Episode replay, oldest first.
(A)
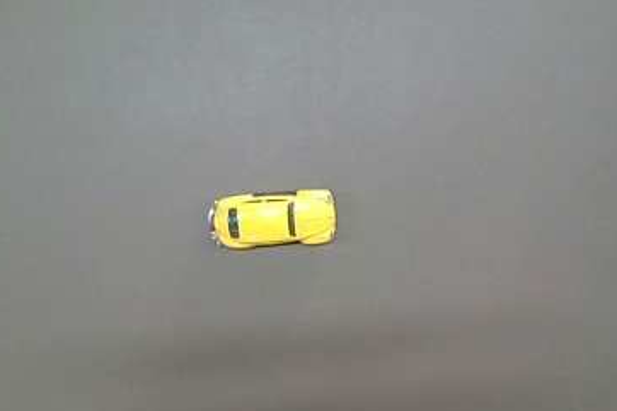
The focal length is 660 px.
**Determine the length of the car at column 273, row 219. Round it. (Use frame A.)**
roughly 11 cm

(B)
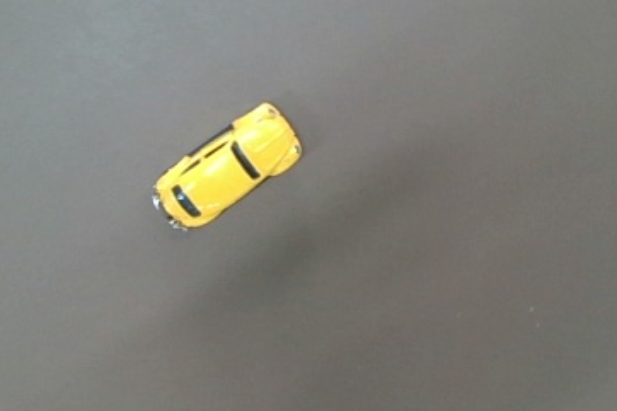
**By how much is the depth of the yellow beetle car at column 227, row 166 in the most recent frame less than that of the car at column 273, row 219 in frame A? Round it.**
12 cm

